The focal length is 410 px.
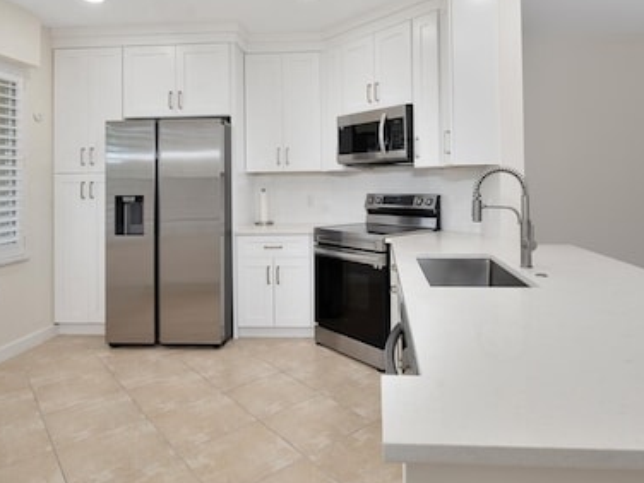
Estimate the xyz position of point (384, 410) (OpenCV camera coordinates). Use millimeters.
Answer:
(94, 241, 615)

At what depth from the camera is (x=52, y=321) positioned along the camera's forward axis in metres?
3.68

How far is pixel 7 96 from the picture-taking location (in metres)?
3.18

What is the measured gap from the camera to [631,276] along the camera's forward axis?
1428mm

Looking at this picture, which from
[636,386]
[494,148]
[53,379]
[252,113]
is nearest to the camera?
[636,386]

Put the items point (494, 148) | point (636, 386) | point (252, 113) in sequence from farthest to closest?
point (252, 113)
point (494, 148)
point (636, 386)

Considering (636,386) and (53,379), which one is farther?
(53,379)

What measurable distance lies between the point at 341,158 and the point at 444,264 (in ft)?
5.35

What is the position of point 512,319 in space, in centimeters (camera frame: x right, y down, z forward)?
(48, 19, 101)

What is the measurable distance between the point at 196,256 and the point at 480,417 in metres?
2.97

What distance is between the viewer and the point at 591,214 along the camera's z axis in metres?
3.67

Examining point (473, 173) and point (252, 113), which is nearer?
point (473, 173)

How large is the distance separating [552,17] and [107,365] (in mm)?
4374

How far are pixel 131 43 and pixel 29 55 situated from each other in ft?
2.33

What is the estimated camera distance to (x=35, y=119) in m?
3.37

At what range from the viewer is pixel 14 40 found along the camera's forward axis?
118 inches

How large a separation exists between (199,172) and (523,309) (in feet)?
8.95

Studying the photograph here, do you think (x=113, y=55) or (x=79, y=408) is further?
(x=113, y=55)

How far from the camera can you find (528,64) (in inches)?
142

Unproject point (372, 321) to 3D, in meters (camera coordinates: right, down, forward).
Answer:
(0.36, 0.53, 2.86)

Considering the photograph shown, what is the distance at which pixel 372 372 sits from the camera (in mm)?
2870

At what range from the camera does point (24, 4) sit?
9.79ft

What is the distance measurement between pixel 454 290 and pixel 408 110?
1.90m
